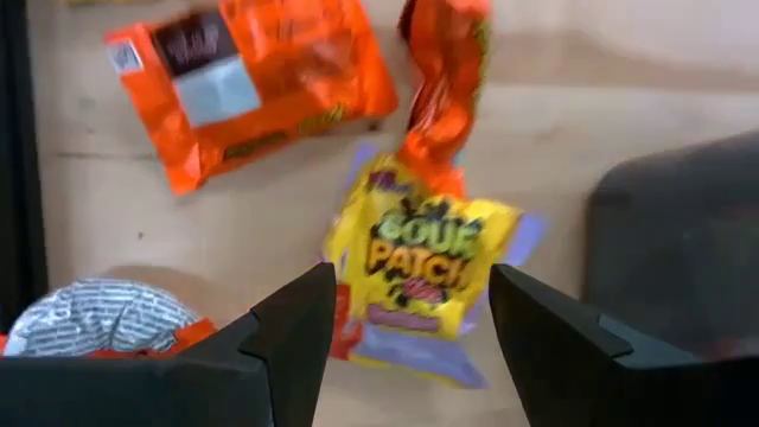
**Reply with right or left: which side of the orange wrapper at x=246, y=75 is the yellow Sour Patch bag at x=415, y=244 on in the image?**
Right.

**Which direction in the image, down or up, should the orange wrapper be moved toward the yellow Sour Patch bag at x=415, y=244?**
Down.

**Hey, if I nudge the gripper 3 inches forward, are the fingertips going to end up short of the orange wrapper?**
Nope.

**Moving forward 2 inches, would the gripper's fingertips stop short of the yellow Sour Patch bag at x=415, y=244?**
Nope.

